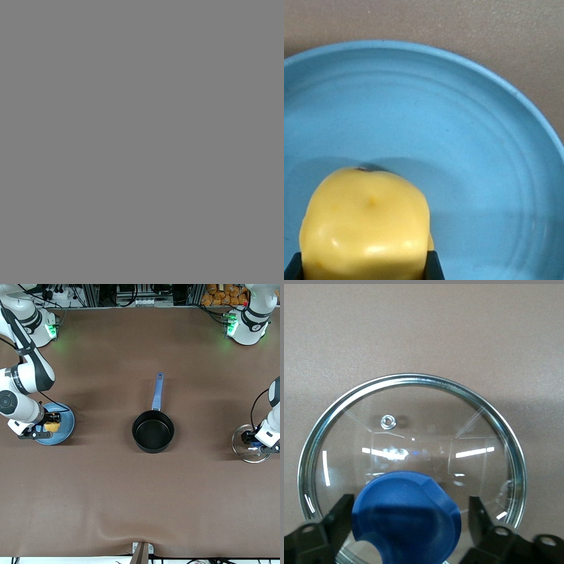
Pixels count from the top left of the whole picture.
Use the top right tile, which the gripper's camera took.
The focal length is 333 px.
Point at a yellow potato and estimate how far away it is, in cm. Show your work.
Position in the image: (364, 243)
Edge pixels: (302, 261), (425, 261)
Apparent size = 425 - 302 = 123 px
Physical size ~ 5.2 cm
Distance from the camera = focal length * physical size / apparent size = 333 * 5.2 / 123 = 14.1 cm
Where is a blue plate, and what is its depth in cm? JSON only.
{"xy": [455, 158], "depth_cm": 16.8}
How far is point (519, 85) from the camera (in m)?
0.163
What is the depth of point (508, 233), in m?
0.178
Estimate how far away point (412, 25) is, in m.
0.155
